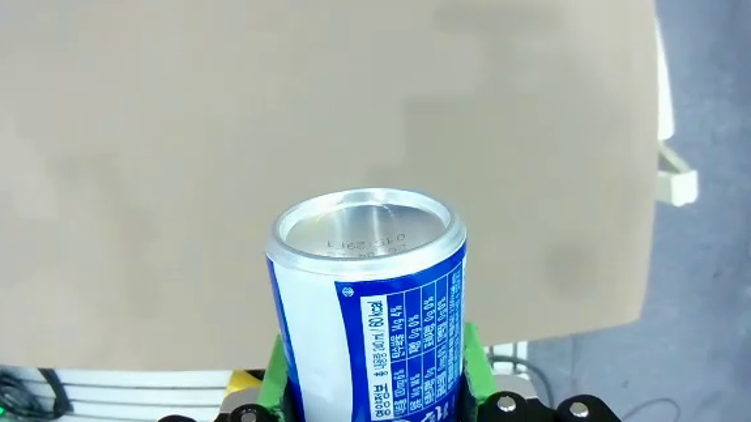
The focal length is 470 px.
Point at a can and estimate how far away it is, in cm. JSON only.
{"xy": [367, 263], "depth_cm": 9.5}
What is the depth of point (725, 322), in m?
1.469
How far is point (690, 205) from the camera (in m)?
1.318
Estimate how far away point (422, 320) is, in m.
0.101
